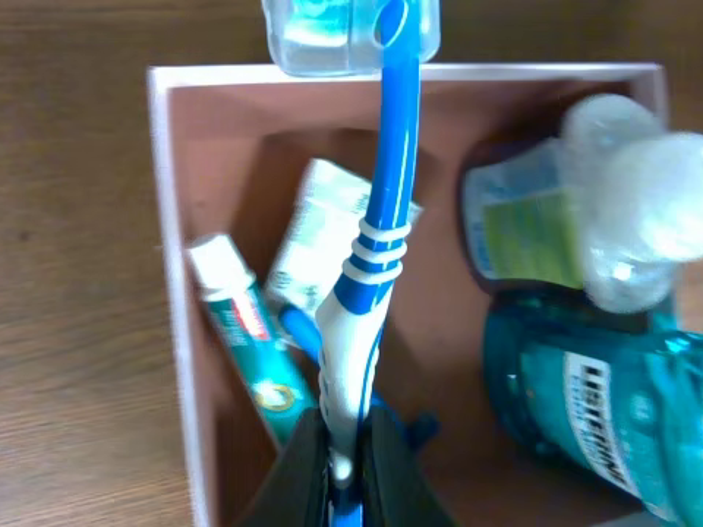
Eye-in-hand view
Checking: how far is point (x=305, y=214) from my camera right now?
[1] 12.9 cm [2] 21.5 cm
2
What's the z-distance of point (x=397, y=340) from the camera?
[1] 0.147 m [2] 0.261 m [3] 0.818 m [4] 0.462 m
2
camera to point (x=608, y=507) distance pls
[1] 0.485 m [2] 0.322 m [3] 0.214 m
3
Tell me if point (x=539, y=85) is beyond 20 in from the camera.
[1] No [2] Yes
1
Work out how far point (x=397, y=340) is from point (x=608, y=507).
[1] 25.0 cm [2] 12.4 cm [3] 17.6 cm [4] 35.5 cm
2
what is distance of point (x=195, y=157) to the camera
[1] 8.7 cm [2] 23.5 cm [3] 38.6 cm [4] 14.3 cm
2
